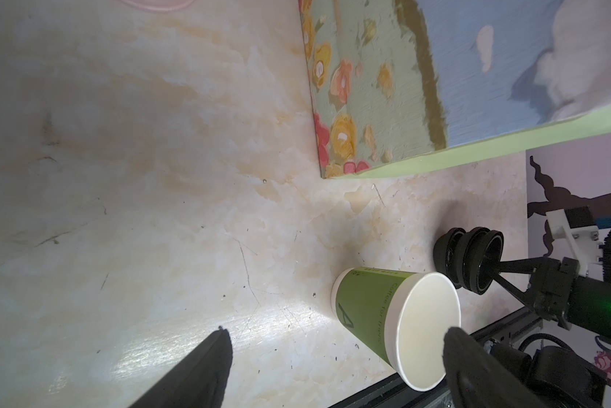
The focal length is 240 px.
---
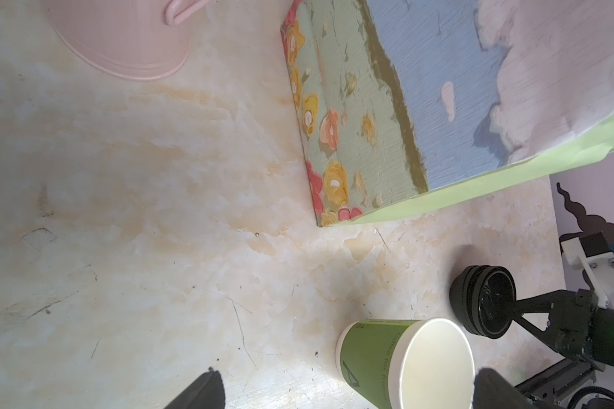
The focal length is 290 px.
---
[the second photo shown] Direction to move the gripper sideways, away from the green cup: left.
